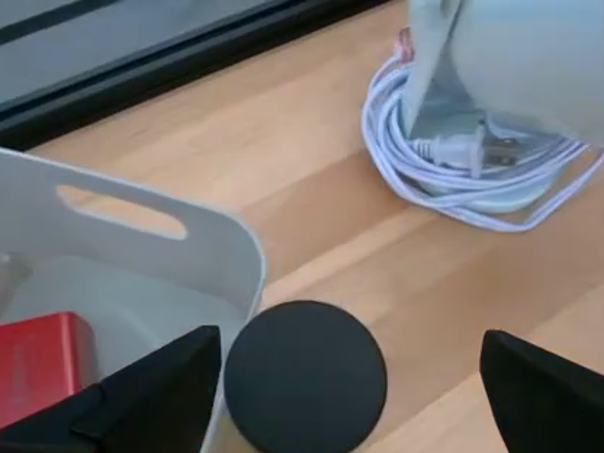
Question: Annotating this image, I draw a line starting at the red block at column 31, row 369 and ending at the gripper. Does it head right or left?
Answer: right

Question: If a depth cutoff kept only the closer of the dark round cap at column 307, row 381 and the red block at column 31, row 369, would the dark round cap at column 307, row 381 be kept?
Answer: yes

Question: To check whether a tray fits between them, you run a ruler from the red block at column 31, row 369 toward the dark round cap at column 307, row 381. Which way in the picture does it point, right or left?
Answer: right

